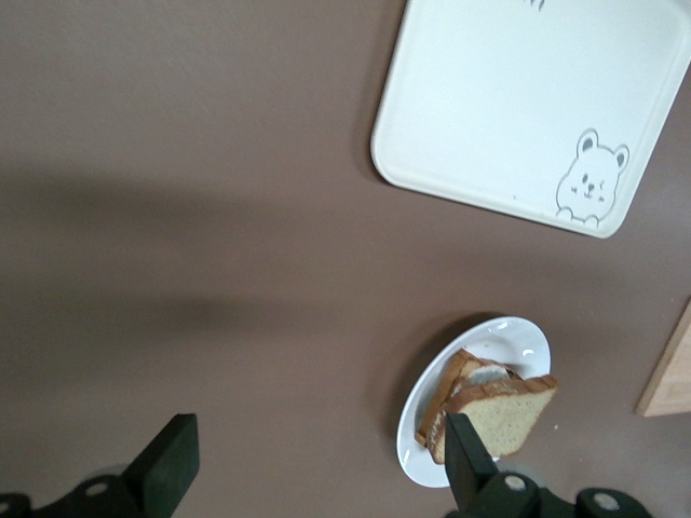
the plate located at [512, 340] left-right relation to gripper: Right.
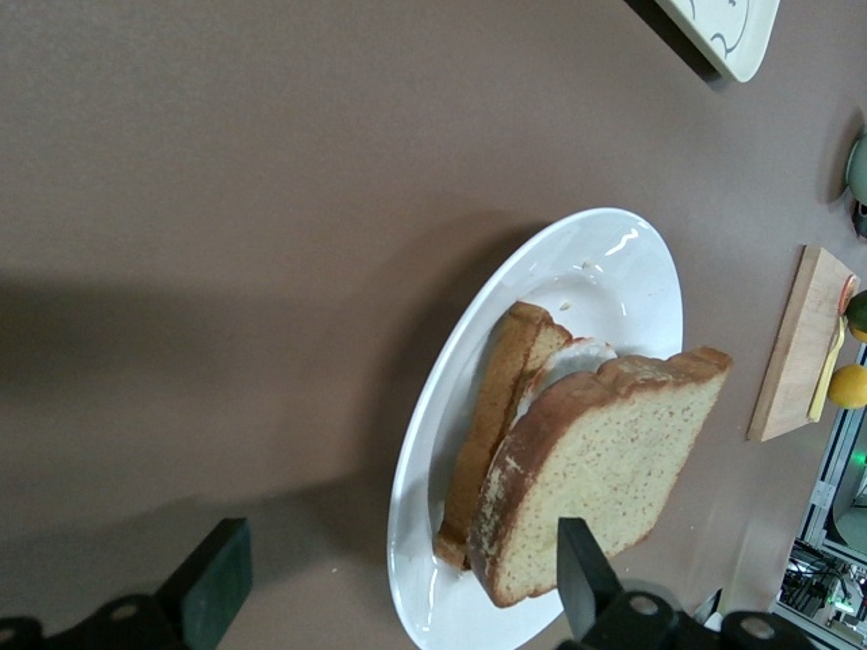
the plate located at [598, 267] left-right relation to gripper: Right.
